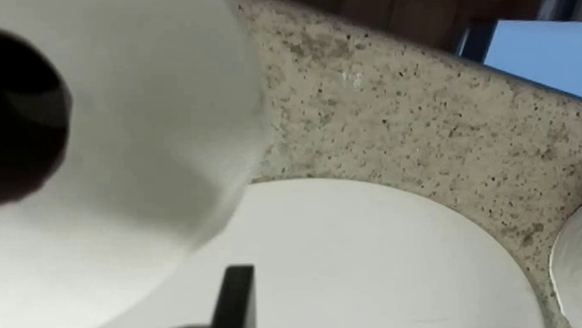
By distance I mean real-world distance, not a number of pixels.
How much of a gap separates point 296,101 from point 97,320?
0.26 meters

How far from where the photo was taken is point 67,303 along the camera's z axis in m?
0.17

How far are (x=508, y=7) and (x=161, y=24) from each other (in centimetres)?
132.6

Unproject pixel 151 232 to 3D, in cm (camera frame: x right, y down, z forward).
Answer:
(-3.8, 1.9, 16.9)

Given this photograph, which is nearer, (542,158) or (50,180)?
(50,180)

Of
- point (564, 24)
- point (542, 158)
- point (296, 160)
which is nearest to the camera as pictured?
point (296, 160)

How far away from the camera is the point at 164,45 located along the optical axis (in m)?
0.16

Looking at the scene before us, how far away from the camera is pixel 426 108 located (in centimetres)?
42.9

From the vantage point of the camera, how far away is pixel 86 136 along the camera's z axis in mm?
159

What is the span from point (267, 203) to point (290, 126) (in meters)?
0.06

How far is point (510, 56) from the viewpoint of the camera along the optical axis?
1.16m

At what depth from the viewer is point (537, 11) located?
1.37 meters

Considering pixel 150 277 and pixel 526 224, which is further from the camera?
pixel 526 224

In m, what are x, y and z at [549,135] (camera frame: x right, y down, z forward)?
(0.191, -0.020, 0.455)

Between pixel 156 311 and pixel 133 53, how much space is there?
0.33 m

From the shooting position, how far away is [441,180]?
44.4 centimetres

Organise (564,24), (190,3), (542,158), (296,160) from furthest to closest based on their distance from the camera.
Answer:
1. (564,24)
2. (542,158)
3. (296,160)
4. (190,3)

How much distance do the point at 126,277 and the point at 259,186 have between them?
0.25 meters

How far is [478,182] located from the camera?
45.1cm

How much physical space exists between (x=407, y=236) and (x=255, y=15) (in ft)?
0.64

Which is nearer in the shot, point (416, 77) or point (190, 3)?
point (190, 3)

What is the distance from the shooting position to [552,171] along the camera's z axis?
463 mm

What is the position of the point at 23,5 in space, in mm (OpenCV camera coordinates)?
(-62, -36, 148)
